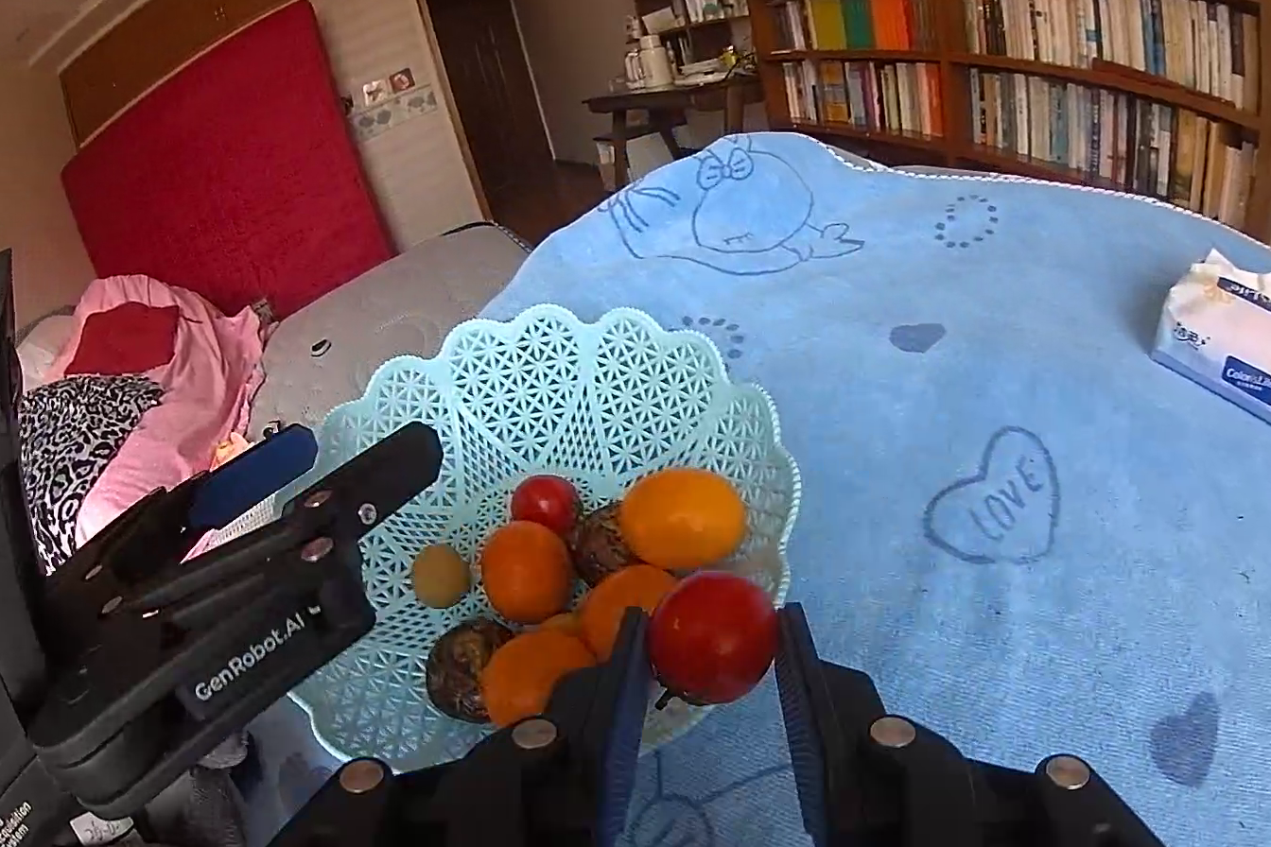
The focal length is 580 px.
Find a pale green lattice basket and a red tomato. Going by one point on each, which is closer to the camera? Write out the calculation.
Pale green lattice basket: pixel (547, 380), depth ≈ 26.5 cm
Red tomato: pixel (713, 635), depth ≈ 10.7 cm
Compare the depths: 10.7 < 26.5
Answer: red tomato
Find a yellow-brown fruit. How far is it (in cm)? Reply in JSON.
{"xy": [442, 574], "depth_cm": 21.4}
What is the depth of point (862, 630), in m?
0.198
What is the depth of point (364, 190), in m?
2.450
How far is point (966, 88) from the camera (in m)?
1.137
